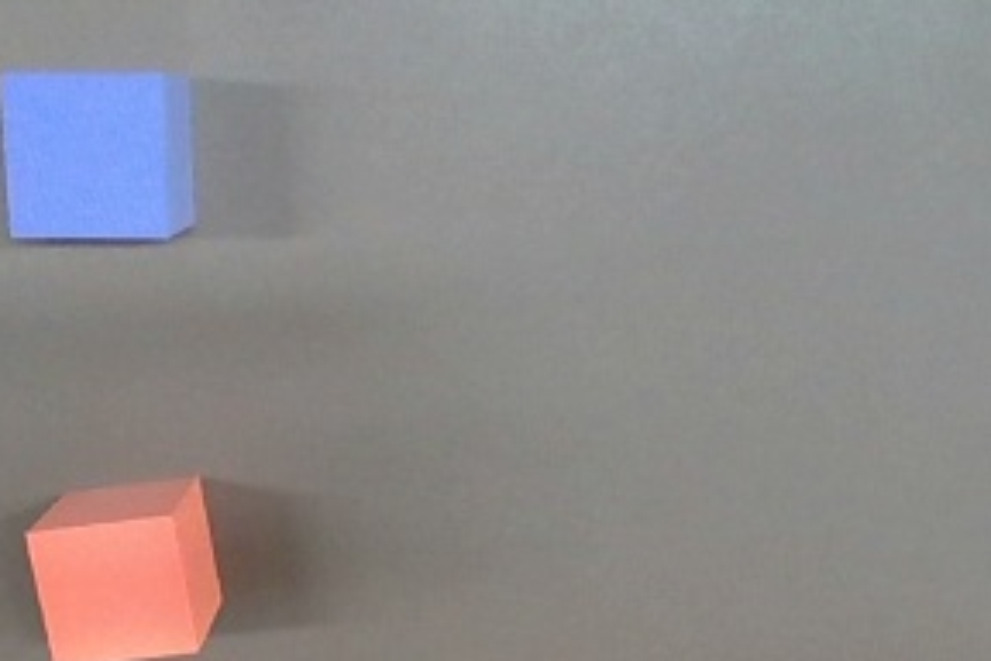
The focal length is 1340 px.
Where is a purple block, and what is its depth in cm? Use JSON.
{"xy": [98, 156], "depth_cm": 50.4}
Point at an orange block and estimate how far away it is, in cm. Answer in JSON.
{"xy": [125, 576], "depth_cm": 55.8}
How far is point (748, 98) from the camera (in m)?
0.547
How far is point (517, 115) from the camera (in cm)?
55.2
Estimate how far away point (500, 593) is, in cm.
61.8
